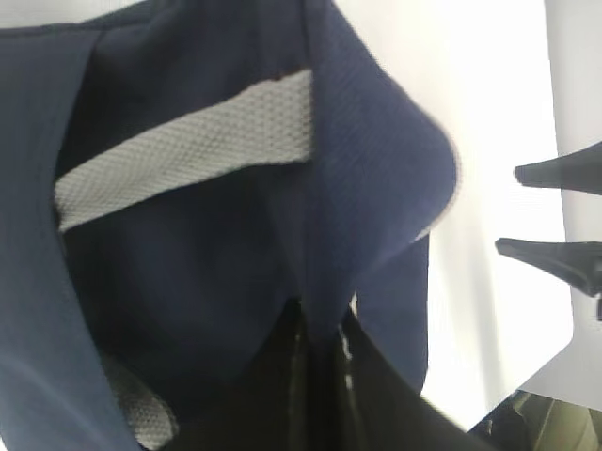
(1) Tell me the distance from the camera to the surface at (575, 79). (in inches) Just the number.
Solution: 28.2
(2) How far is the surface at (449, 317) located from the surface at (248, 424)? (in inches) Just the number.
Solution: 19.8
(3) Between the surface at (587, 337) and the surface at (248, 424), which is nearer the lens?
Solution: surface at (248, 424)
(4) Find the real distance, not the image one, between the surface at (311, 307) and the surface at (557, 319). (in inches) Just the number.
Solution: 29.3
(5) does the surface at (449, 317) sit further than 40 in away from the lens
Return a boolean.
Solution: False
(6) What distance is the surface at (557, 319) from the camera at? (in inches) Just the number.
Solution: 28.1
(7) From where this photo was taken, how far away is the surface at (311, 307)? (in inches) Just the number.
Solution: 3.8
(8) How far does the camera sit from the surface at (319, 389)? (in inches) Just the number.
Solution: 3.5
